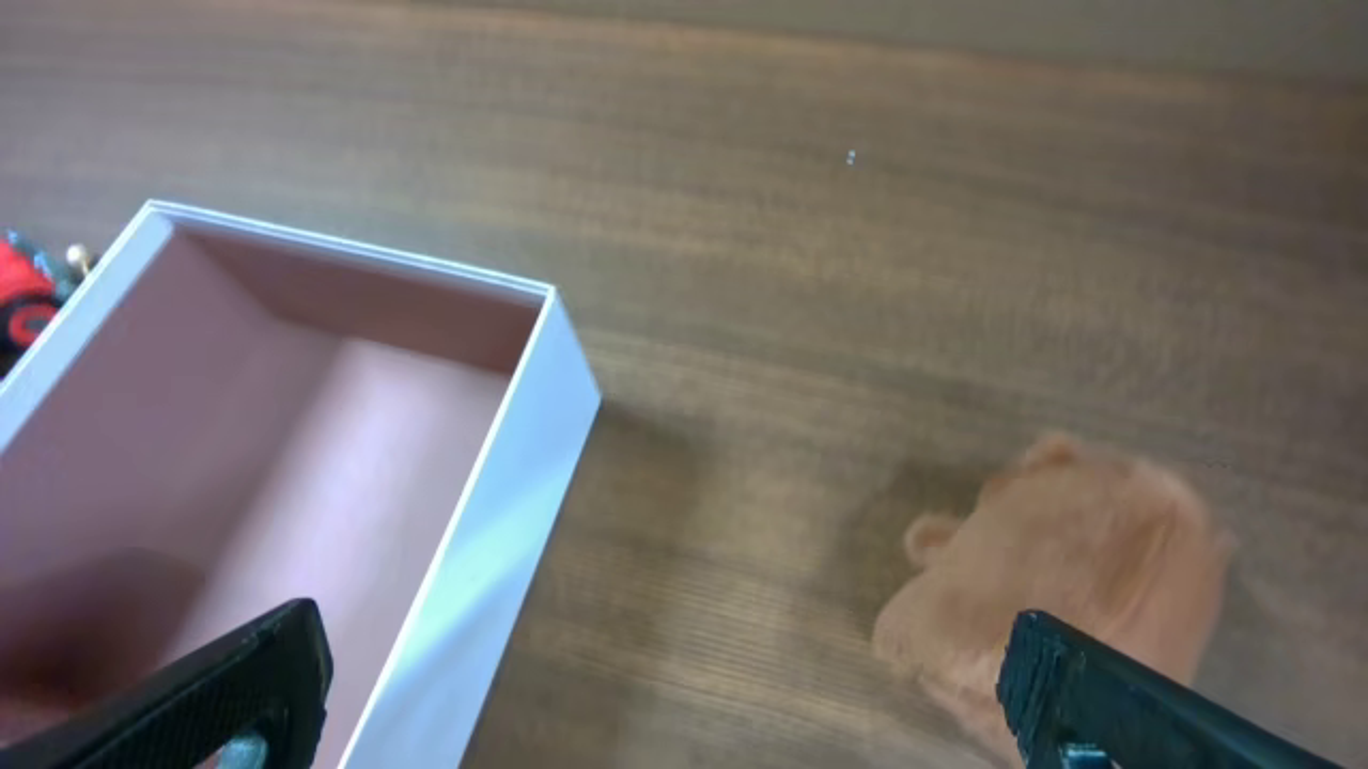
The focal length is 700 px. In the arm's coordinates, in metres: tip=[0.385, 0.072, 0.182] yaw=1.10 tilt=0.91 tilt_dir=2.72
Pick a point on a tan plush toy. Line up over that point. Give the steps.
Tan plush toy: pixel (1091, 543)
Going straight down, the gripper lands at: (709, 707)
Gap right in the image ≈ 0.113 m
Gap up in the image ≈ 0.040 m
Image right, in the arm's axes = (cos(yaw), sin(yaw)) = (cos(1.10), sin(1.10)) = (0.454, 0.891)
Image up, in the arm's axes = (-sin(yaw), cos(yaw)) = (-0.891, 0.454)
Move = gap right × image right + gap up × image up = 0.113 × (0.454, 0.891) + 0.040 × (-0.891, 0.454) = (0.016, 0.119) m
Target = tip + move = (0.385, 0.072) + (0.016, 0.119) = (0.401, 0.191) m
Distance to move = √(0.016² + 0.119²) = 0.120 m
Lined up before the move (within 0.02 m)? 0.120 ≥ 0.02, so no
